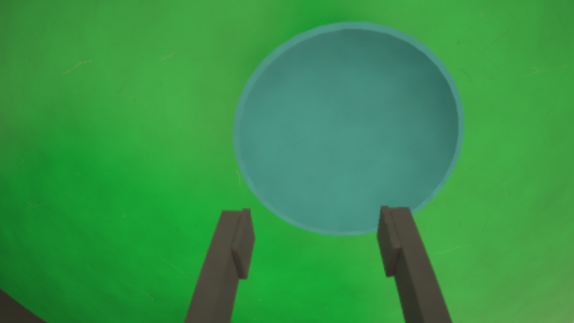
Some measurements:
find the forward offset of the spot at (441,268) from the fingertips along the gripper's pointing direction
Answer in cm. Close to 7.3 centimeters.
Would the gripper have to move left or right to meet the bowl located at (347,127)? Going by the photo, right.
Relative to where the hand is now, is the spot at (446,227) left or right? Easy: right.
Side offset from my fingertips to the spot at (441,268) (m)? 0.100 meters to the right, roughly.
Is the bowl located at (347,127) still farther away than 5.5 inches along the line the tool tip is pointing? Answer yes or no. No.
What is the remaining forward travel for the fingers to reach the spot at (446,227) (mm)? About 74 millimeters along the axis.
